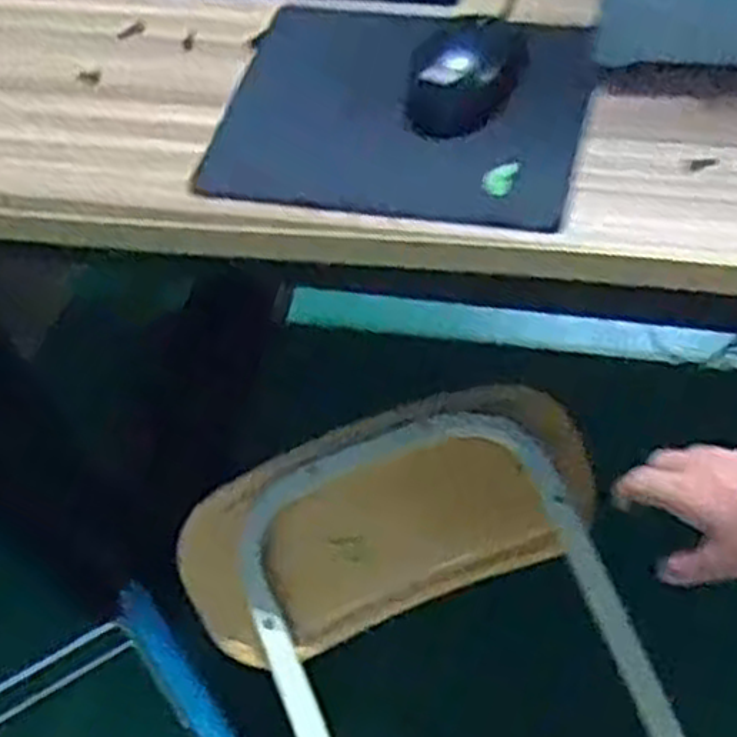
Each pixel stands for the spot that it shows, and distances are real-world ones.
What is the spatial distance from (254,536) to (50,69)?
0.370 m

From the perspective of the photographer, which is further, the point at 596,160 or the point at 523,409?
the point at 523,409

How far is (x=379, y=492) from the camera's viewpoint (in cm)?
83.0

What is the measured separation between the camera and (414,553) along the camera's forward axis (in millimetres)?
828

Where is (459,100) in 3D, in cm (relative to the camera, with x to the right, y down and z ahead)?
(5.9, -16.9, 67.1)

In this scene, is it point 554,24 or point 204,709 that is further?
point 204,709

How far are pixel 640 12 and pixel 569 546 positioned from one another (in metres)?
0.399

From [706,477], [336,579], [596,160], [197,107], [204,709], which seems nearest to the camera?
[706,477]

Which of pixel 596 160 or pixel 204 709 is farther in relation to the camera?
pixel 204 709

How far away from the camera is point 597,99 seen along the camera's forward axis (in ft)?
2.210

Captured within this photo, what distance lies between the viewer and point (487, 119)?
672 millimetres

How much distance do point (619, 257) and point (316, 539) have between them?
0.354 metres

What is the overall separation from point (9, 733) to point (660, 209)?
3.308 ft

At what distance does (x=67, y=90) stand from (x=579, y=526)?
498 mm

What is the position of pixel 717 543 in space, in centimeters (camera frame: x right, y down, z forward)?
(19.3, 9.6, 54.2)

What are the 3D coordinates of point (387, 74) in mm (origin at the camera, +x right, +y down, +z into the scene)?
(15, -192, 701)

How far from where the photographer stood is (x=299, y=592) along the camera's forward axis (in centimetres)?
80.8

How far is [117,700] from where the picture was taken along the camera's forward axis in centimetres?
124.5

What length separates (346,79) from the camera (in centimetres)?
70.6

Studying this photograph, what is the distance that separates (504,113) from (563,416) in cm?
30.7

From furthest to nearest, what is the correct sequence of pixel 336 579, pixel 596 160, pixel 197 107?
pixel 336 579 → pixel 197 107 → pixel 596 160

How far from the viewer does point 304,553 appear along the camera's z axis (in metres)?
0.813

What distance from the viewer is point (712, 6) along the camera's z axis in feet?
2.150
